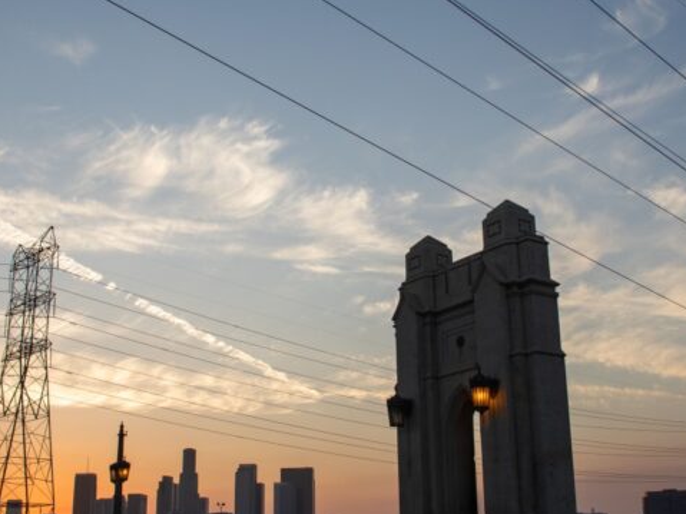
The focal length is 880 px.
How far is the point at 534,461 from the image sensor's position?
22.3 m

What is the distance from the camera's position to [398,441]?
26.5m

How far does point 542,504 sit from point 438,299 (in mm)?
6893

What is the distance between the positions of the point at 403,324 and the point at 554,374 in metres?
5.66

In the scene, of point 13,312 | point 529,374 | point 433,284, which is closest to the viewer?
point 529,374

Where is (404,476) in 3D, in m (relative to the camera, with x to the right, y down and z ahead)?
(1.81, 6.48, 26.01)

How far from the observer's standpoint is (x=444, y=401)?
25660mm

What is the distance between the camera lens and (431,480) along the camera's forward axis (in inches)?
993

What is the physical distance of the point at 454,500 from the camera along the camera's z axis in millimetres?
25020

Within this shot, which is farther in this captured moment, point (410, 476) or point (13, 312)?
point (13, 312)

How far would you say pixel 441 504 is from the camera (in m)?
24.9

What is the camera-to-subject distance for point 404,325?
2705 cm

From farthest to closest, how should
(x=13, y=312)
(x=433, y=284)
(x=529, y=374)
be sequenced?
(x=13, y=312)
(x=433, y=284)
(x=529, y=374)

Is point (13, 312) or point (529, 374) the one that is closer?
point (529, 374)

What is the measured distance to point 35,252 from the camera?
69227 mm

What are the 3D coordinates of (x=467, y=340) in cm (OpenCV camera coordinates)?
(351, 237, 2521)

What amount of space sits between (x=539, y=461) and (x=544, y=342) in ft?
9.84

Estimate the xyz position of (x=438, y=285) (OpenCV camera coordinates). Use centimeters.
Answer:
(285, 87, 2654)

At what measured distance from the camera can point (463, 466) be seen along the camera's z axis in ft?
84.3

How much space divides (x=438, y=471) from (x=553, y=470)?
405cm

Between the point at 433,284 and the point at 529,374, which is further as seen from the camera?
the point at 433,284

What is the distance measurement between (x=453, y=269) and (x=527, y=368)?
438 cm

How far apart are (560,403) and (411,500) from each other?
5.53 metres
